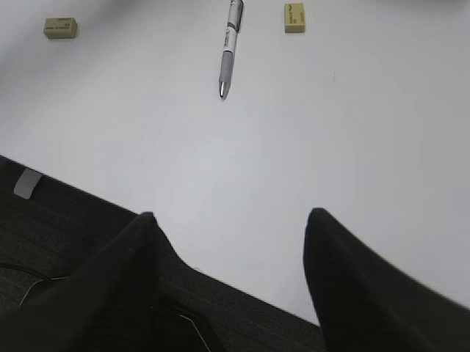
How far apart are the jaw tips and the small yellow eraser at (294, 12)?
approx. 0.349 m
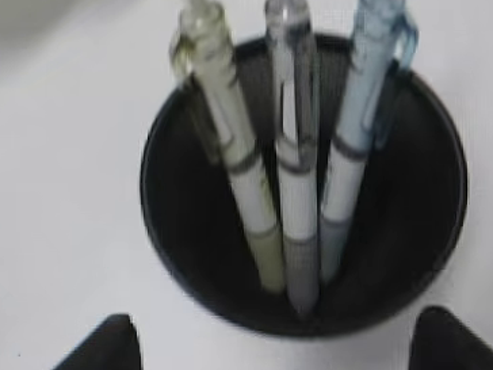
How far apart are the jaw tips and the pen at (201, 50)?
approx. 0.071 m
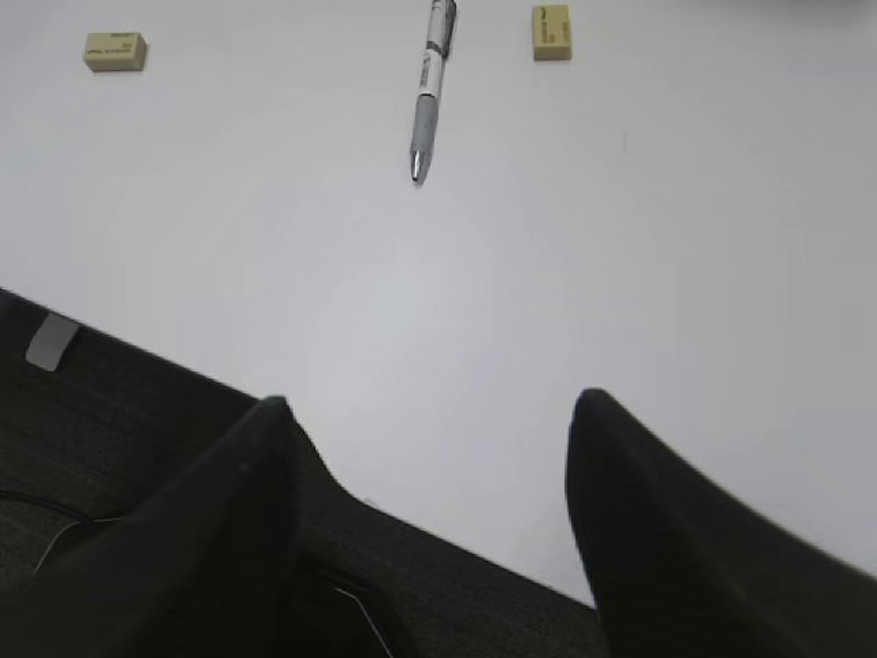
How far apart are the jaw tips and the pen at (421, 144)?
approx. 0.283 m
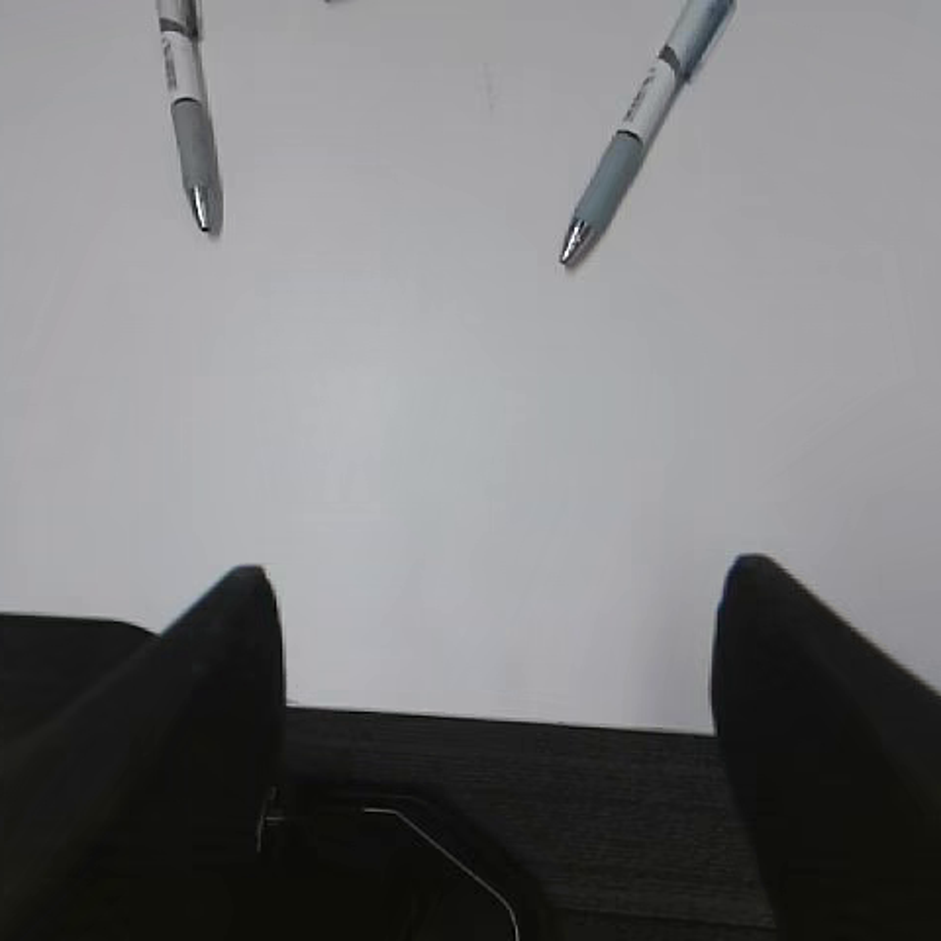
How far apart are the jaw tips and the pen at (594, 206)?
approx. 0.247 m
